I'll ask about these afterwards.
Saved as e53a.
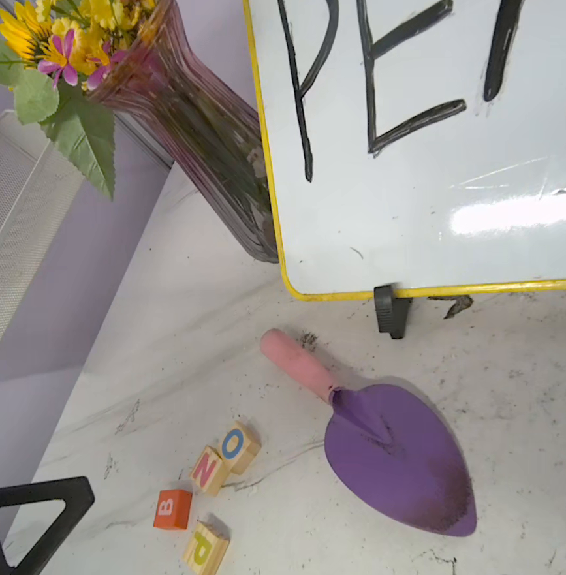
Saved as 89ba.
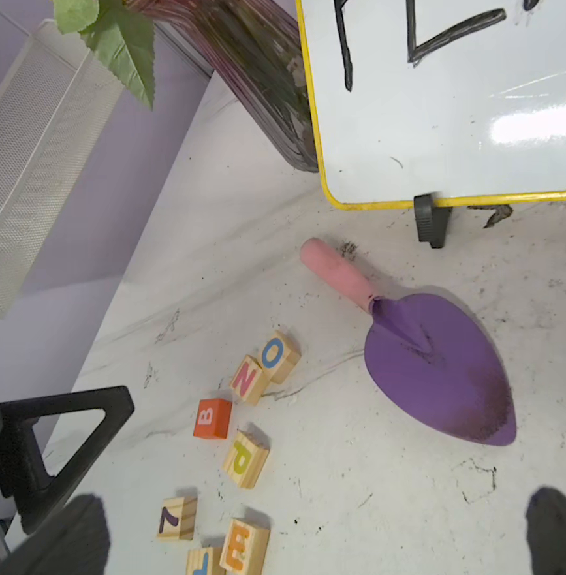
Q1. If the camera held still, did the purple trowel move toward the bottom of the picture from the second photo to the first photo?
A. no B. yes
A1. B. yes

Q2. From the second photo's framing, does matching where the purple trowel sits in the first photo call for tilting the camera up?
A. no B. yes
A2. B. yes

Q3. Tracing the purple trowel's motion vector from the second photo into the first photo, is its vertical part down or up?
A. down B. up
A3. A. down

